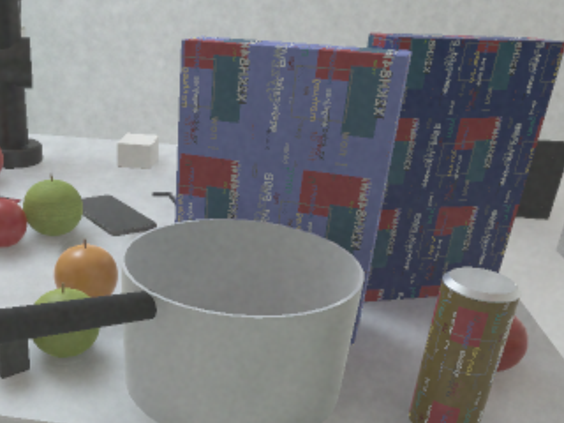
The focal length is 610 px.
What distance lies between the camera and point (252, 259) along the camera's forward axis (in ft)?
2.02

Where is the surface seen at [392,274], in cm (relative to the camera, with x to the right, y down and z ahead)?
(12.3, 7.2, 72.2)

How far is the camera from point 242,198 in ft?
1.99

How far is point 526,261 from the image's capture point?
8.917ft

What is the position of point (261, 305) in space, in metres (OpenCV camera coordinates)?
(-0.020, 0.096, 0.628)

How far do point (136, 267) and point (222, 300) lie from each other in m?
0.12

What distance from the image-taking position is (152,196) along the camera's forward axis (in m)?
1.02

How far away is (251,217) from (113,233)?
30.1cm

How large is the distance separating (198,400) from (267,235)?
0.20 m

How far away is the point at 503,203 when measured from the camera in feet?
2.44

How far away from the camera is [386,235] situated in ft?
2.30

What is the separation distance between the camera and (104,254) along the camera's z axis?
63.0cm

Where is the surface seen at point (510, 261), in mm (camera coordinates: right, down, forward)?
(924, 215, 2700)

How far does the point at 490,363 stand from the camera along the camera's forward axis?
0.47 m

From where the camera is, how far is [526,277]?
2554 millimetres
